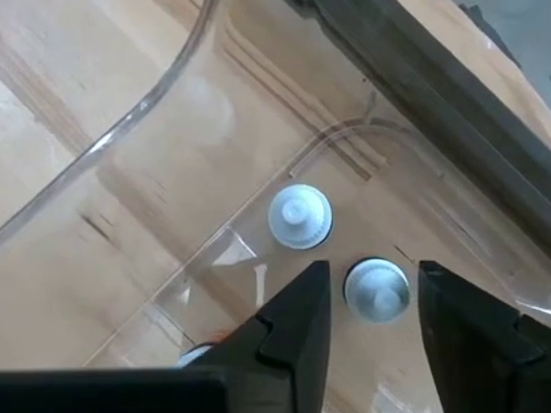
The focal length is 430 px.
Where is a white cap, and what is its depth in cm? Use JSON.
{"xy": [299, 209], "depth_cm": 10.4}
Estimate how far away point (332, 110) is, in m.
0.15
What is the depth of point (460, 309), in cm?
7.7
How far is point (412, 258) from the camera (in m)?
0.15
